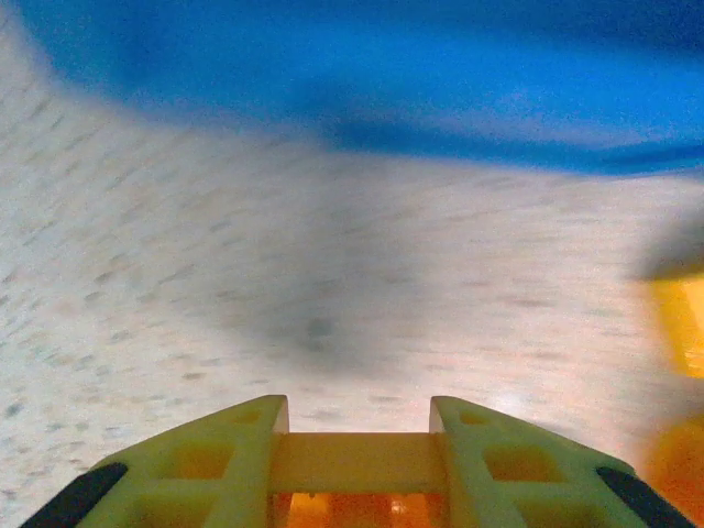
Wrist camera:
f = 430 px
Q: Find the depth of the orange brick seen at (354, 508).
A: The estimated depth of the orange brick seen at (354, 508) from the camera is 0.074 meters.
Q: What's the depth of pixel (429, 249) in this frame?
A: The camera sees pixel (429, 249) at a depth of 0.125 meters.
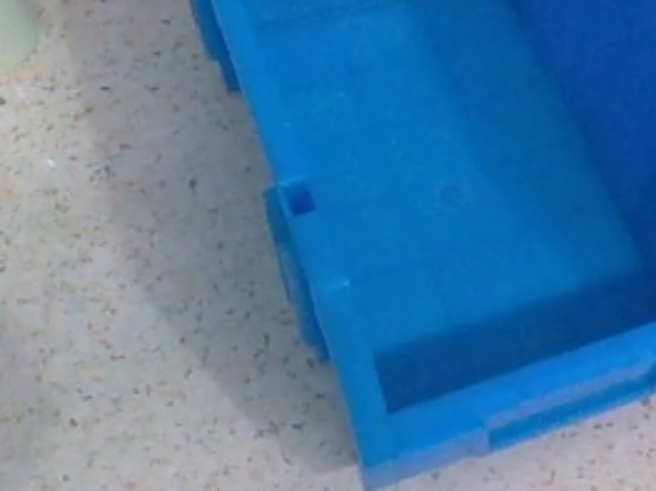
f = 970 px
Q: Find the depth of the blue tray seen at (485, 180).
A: The estimated depth of the blue tray seen at (485, 180) from the camera is 0.410 meters.
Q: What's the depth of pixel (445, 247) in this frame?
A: The camera sees pixel (445, 247) at a depth of 0.396 meters.
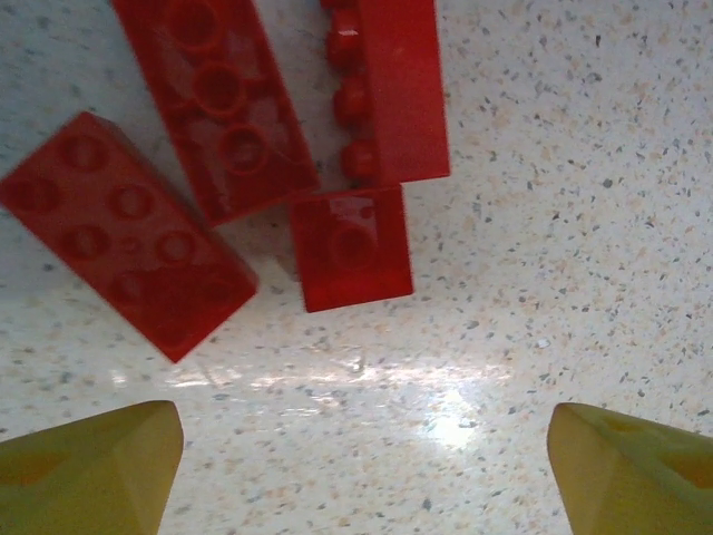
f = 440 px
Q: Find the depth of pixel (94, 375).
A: The estimated depth of pixel (94, 375) from the camera is 0.135 meters.
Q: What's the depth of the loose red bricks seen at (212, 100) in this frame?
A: The camera sees the loose red bricks seen at (212, 100) at a depth of 0.109 meters.
